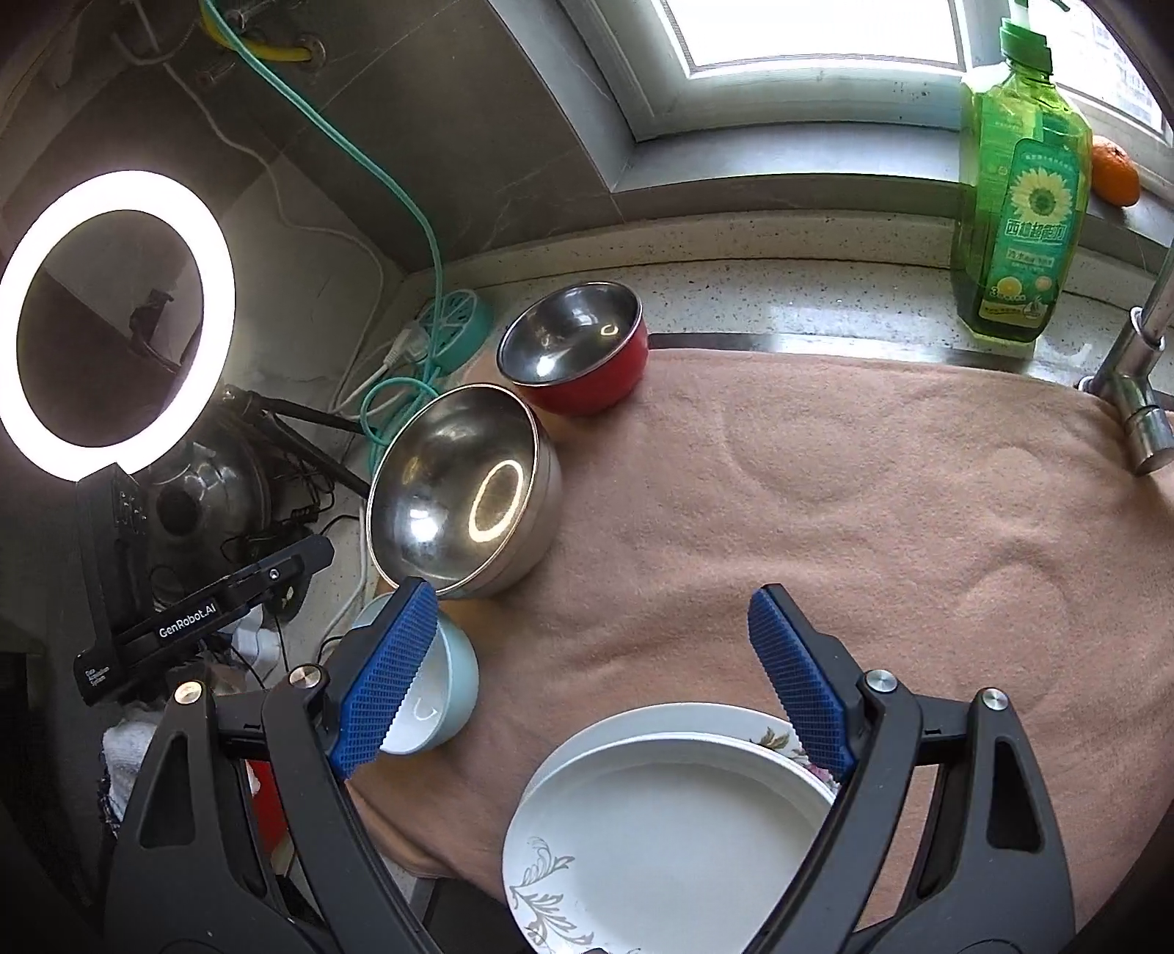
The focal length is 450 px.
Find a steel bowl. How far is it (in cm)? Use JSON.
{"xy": [572, 352], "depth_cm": 34.1}
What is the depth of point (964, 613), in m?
0.167
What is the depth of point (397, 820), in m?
0.254
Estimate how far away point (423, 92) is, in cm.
28.8
